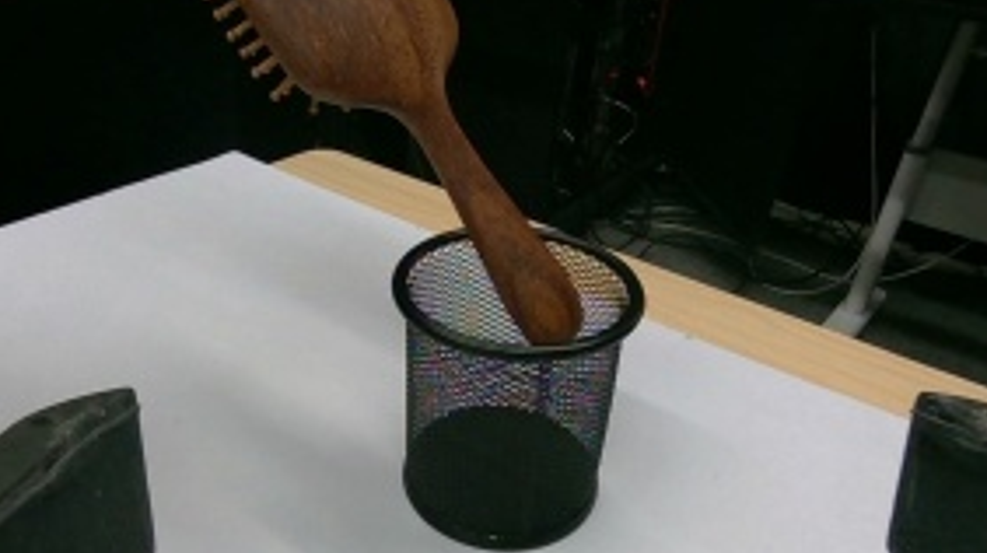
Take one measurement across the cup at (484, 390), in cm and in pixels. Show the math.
True span ≈ 7.3 cm
Endpoints: (407, 390), (610, 390)
Span in the image = 610 - 407 = 203 px
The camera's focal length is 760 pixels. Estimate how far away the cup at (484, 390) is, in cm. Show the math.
Depth = focal length · true span / span in the image = 760 · 7.3 / 203 = 27.3 cm
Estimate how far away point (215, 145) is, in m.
0.875
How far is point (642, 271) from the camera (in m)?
0.528
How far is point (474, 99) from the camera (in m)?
1.771
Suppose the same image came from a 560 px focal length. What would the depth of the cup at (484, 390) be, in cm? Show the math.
Depth = focal length · true span / span in the image = 560 · 7.3 / 203 = 20.1 cm
